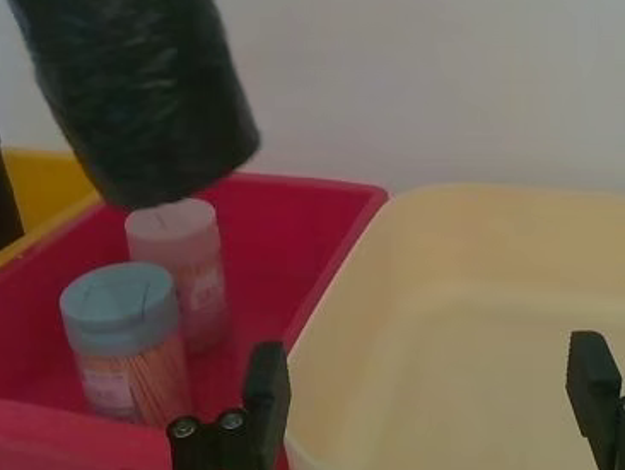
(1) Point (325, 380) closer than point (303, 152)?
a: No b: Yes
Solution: b
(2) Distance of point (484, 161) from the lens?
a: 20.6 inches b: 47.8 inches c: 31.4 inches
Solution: a
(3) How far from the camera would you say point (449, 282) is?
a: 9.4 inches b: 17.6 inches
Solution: b
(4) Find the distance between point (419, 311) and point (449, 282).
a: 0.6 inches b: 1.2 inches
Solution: b
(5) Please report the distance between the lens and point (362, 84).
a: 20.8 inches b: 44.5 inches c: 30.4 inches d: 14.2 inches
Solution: a
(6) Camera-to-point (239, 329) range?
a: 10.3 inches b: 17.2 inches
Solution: b
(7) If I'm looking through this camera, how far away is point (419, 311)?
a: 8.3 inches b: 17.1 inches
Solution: b
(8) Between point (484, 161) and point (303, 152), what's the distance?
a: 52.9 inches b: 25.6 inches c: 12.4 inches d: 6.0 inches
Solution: d
